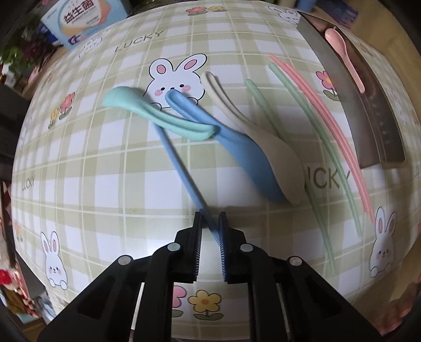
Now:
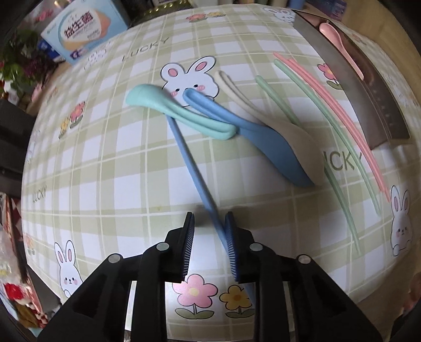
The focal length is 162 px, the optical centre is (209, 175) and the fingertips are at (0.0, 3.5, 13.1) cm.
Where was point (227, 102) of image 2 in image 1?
[211, 106]
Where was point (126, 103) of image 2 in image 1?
[104, 103]
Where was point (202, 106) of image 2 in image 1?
[183, 109]
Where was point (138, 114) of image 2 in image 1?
[122, 111]
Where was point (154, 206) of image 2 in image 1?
[130, 207]
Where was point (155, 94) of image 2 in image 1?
[132, 97]
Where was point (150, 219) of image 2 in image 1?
[125, 219]
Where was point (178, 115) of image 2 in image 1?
[155, 118]
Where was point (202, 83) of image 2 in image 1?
[189, 82]
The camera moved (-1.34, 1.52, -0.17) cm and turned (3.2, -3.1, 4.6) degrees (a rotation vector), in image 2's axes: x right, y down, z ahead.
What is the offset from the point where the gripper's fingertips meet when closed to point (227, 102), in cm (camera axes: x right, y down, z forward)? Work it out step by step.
Same point in image 1: (211, 106)
Lens distortion: too large to triangulate
Depth ≈ 15.4 cm
Right of the camera ≈ 1.8 cm
Down from the camera ≈ -7.4 cm
From the fingertips = (right, down, depth) − fingertips = (1.8, -7.4, 15.4) − (0.0, 3.5, 13.1) = (1.8, -10.9, 2.3) cm
Between the fingers? no
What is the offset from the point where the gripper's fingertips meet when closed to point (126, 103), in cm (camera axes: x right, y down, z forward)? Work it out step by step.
Same point in image 1: (104, 103)
Lens distortion: too large to triangulate
Depth ≈ 16.5 cm
Right of the camera ≈ -10.0 cm
Down from the camera ≈ -8.7 cm
From the fingertips = (right, down, depth) − fingertips = (-10.0, -8.7, 16.5) − (0.0, 3.5, 13.1) = (-10.0, -12.2, 3.4) cm
Between the fingers? no
